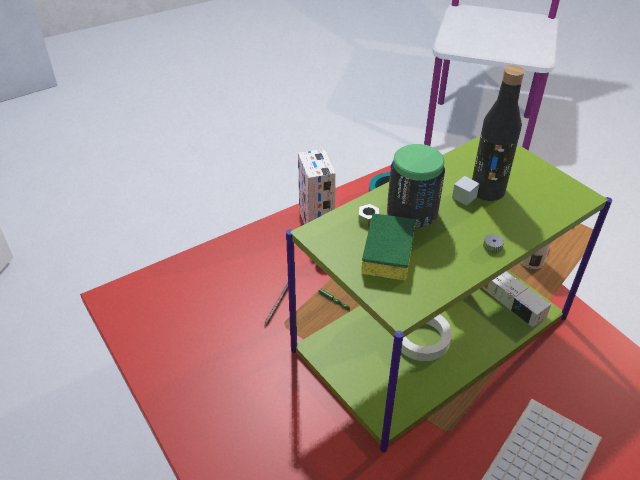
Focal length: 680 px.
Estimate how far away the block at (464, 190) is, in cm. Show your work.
Physical size ≈ 4.4 cm
Edge pixels: (454, 185), (476, 196)
Apparent size = √((476 − 454)² + (196 − 185)²) = 25 px
Distance = focal length × physical size / apparent size = 680 × 4.4 / 25 = 119.7 cm
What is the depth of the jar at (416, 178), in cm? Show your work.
Physical size ≈ 11.6 cm
Edge pixels: (410, 217), (422, 144)
Apparent size = √((422 − 410)² + (217 − 144)²) = 74 px
Distance = focal length × physical size / apparent size = 680 × 11.6 / 74 = 106.6 cm
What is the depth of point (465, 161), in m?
1.242
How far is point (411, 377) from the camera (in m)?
1.257
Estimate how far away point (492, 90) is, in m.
3.160
